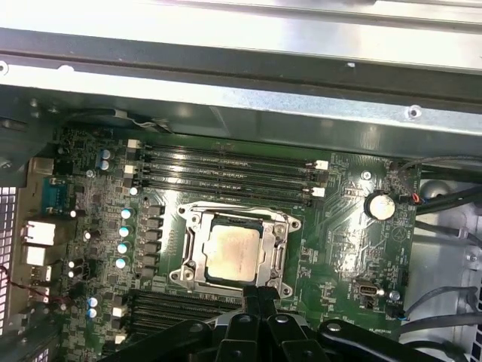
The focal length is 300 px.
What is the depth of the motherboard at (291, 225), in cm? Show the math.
Actual size ≈ 29.7 cm
Endpoints: (67, 244), (414, 216)
Size in the image = √((414 - 67)² + (244 - 216)²) = 348 px
Distance from the camera = focal length × actual size / size in the image = 300 × 29.7 / 348 = 25.6 cm
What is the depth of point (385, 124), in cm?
9.8
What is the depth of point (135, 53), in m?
0.099
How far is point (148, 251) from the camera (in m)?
0.250
